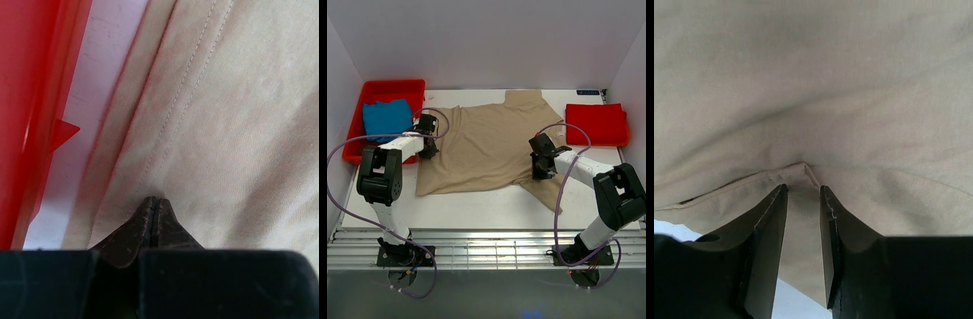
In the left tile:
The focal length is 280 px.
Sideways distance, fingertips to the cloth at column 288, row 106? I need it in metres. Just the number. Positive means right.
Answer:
+0.064
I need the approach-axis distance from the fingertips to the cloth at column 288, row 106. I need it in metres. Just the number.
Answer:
0.031
